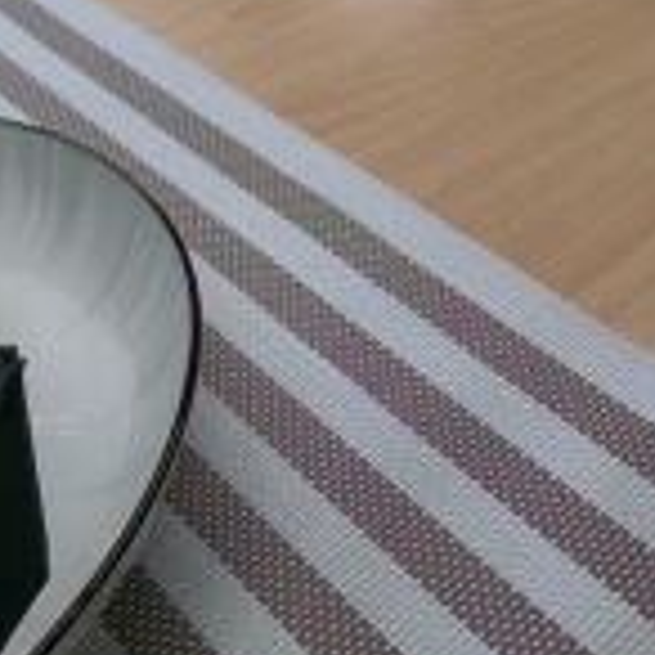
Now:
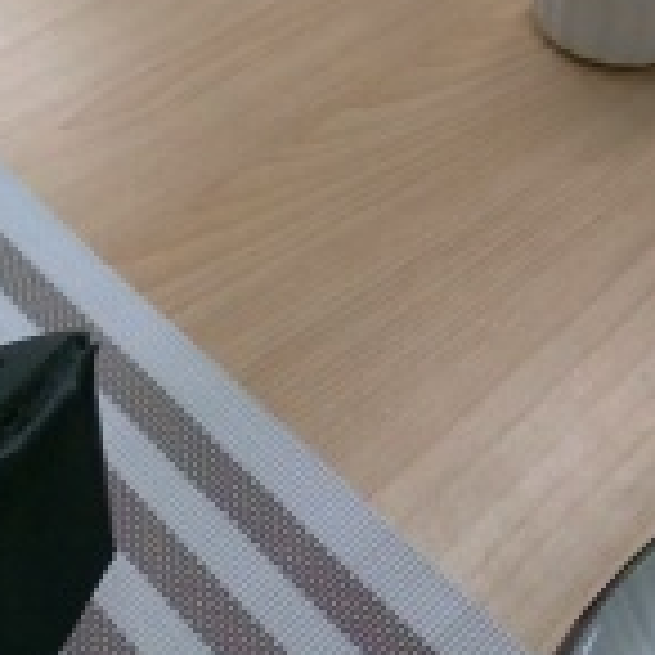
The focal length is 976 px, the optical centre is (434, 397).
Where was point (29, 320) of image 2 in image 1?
[207, 163]
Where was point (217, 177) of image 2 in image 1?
[384, 46]
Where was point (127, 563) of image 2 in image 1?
[318, 358]
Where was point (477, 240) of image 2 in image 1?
[654, 84]
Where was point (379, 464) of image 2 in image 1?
[574, 269]
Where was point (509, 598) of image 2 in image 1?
out of view
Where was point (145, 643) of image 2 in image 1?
[341, 427]
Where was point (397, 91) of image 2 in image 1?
out of view
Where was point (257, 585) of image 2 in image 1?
[456, 374]
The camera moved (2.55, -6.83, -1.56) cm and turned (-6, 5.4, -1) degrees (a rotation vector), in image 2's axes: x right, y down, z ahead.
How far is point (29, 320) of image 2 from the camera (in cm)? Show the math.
In image 1: (207, 163)
Lens distortion: small
With the camera's turn undone = (207, 163) rotated by (6, -5.4, 1) degrees = (104, 38)
Shift in y = 38 - 320 = -282 px
Pixels from centre = 38 - 397 = -359 px
Depth = (focal length * move down - pixels from centre * move ahead) / shift = (976 * (-6.83) - (-359) * (-1.56)) / (-282) = (-6666.08 - 560.04) / (-282) = -7226.12 / (-282) = 25.6 cm
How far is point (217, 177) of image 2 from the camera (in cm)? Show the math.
In image 1: (384, 46)
Lens distortion: small
With the camera's turn undone = (384, 46) rotated by (6, -5.4, 1) degrees = (294, -80)
Shift in y = -80 - 177 = -257 px
Pixels from centre = -80 - 397 = -477 px
Depth = (focal length * move down - pixels from centre * move ahead) / shift = (976 * (-6.83) - (-477) * (-1.56)) / (-257) = (-6666.08 - 744.12) / (-257) = -7410.2 / (-257) = 28.8 cm
